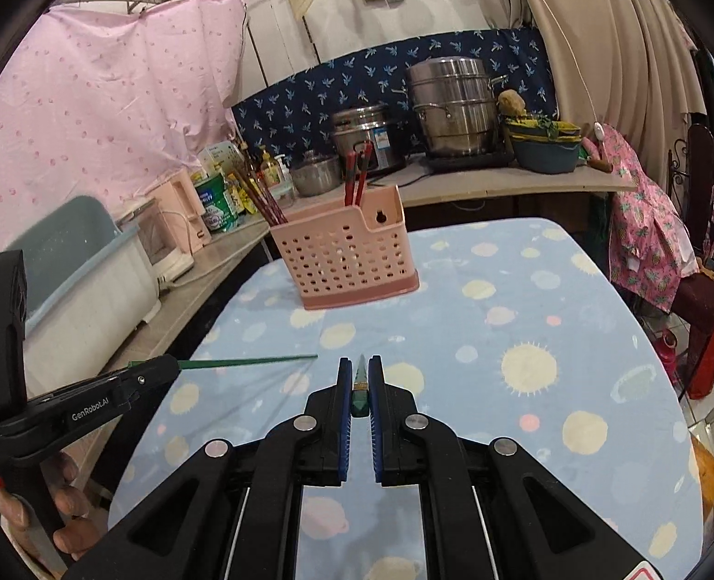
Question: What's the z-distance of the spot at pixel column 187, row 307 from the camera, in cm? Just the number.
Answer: 45.4

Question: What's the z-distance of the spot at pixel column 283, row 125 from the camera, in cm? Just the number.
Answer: 114.1

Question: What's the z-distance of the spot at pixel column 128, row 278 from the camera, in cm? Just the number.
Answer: 39.9

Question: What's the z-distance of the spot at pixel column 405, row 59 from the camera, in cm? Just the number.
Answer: 86.1

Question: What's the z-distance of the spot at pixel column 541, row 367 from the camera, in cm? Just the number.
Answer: 23.9

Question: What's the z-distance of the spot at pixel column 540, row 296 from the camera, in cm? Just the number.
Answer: 31.8

